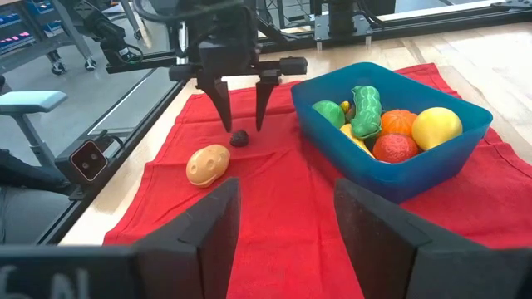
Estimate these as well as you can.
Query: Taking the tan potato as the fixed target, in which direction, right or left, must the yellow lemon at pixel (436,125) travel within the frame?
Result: Left.
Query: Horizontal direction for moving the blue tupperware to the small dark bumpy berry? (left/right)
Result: Left.
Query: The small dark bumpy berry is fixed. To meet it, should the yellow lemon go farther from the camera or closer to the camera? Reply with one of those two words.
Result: Farther.
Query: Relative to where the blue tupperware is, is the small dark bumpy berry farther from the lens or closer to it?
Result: Farther.
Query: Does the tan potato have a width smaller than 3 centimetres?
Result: Nope.
